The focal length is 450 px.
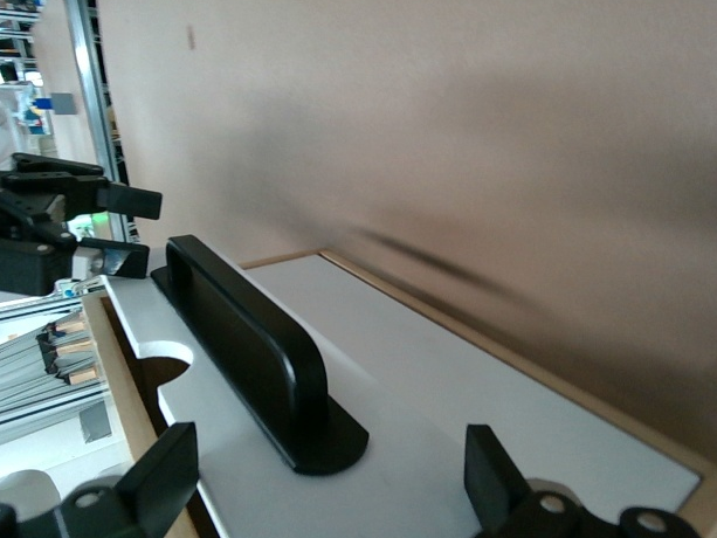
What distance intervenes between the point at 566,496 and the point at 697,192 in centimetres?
14.0

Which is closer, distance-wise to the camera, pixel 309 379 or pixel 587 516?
pixel 587 516

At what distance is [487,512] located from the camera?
124mm

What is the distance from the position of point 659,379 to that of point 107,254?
329mm

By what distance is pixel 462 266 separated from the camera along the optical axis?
291mm

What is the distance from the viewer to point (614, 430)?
20.9 cm

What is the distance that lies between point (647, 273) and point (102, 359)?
0.941 feet

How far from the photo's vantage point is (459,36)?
254 mm

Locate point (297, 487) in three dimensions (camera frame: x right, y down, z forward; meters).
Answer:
(-0.020, 0.074, 0.153)

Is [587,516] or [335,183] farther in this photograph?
[335,183]

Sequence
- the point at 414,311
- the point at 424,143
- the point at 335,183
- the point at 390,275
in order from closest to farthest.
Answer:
the point at 424,143
the point at 414,311
the point at 390,275
the point at 335,183

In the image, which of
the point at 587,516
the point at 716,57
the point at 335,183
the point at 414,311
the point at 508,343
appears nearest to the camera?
the point at 587,516

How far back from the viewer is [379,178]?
1.116 feet

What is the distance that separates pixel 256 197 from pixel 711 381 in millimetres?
457

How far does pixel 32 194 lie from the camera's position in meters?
0.32

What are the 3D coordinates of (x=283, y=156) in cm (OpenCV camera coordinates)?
(-7.5, -11.4, 45.8)

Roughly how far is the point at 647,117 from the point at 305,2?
291 mm

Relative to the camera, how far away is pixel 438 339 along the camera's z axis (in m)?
0.28

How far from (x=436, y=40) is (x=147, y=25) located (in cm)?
67.0

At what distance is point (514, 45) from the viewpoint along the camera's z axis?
0.23 m

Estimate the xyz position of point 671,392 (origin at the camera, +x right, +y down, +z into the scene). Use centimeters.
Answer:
(14.2, 5.6, 20.1)

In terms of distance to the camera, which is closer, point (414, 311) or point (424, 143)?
point (424, 143)

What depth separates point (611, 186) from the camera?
204mm
